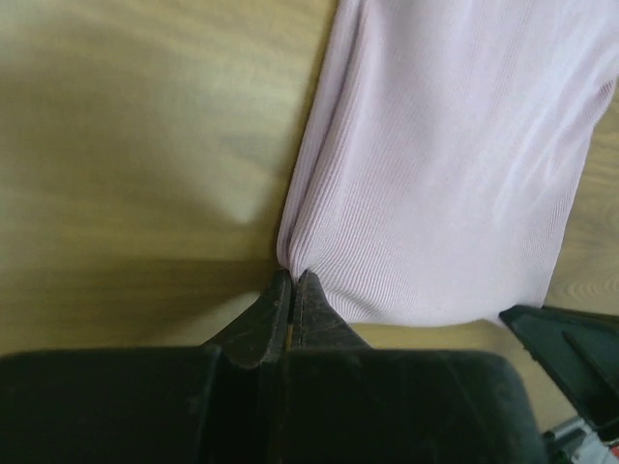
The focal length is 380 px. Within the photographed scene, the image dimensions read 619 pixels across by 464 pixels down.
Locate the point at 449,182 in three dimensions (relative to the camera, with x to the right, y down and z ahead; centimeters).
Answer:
(6.9, -2.8, 18.9)

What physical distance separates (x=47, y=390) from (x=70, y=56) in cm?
9.8

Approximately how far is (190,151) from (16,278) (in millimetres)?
62

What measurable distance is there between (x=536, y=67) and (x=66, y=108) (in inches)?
8.67

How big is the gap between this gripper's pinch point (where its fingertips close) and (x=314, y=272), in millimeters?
10

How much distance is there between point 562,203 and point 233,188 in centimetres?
23.5

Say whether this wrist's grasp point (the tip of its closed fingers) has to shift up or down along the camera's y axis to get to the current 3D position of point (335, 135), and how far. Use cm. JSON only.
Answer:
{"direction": "up", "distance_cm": 5.5}

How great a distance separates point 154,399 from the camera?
0.031 meters

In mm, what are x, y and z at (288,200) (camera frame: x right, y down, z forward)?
(-9, -14, 145)

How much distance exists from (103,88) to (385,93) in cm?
10.2

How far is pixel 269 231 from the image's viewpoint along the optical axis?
0.147 metres

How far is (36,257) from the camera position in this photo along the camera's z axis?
0.354ft

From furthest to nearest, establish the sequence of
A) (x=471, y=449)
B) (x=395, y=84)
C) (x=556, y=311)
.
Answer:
(x=556, y=311)
(x=395, y=84)
(x=471, y=449)

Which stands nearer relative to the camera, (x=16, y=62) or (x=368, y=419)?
(x=368, y=419)

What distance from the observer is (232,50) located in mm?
118

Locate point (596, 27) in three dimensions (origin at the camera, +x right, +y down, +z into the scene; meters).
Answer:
(0.165, -0.122, 0.218)

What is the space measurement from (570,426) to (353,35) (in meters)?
0.569

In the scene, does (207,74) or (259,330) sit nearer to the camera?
(259,330)

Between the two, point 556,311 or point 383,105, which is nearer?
point 383,105

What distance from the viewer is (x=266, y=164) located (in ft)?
0.450

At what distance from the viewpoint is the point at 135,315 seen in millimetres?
129

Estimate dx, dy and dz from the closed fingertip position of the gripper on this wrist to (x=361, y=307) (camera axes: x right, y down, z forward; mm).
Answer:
(29, 17, 30)

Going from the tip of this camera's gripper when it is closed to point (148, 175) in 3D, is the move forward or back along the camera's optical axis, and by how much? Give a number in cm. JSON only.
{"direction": "back", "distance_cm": 3.3}

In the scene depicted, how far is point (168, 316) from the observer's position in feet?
0.447

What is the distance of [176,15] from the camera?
107 millimetres

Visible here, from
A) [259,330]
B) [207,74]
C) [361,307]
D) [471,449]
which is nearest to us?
[471,449]

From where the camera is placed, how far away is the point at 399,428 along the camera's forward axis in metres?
0.029
